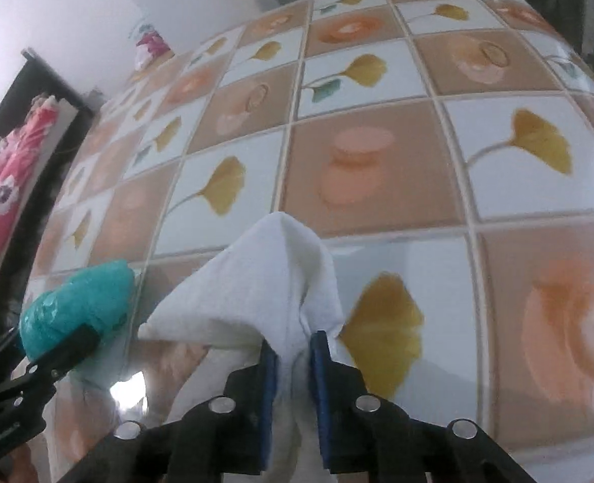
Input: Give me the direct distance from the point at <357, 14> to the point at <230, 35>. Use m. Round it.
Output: 0.18 m
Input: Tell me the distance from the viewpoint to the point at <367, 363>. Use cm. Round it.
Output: 11 cm
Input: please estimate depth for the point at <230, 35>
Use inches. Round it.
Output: 13 in
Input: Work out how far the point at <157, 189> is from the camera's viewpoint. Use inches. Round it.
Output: 9 in
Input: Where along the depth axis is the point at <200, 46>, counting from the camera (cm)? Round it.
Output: 36 cm
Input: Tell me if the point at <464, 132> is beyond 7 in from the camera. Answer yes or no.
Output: no
